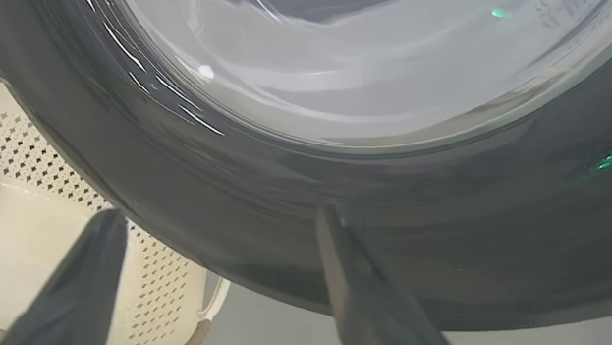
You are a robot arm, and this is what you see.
Q1. Distance from camera to point (319, 324) minus distance to point (59, 198): what is it (centimetres)? Just the number.
A1. 18.2

Q2. how far apart point (151, 254) and point (319, 324)
Use centimetres. Just the number.
A2. 26.9

Q3. When you look at this picture and think about how far things are from the camera, which would you say is nearer, point (315, 341) or point (156, 304)?
A3. point (156, 304)

